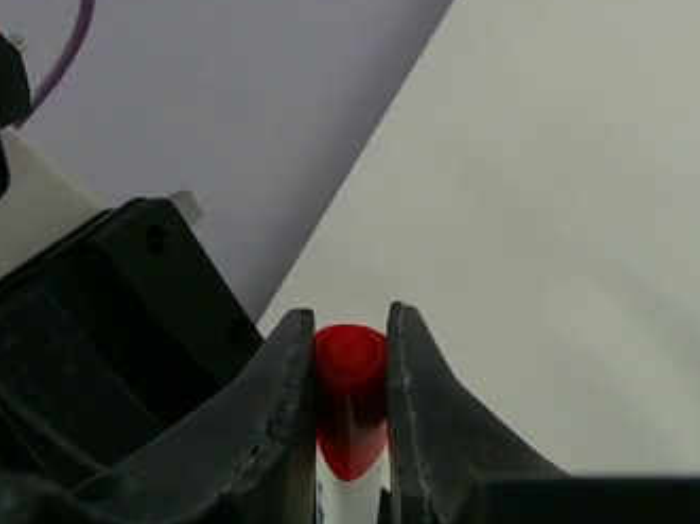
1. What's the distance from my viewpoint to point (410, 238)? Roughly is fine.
Somewhere near 25 inches.
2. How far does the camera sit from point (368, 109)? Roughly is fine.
The camera is 31 inches from point (368, 109).
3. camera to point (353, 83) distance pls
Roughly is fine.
Around 30 inches.
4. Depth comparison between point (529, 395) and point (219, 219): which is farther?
That's point (219, 219).
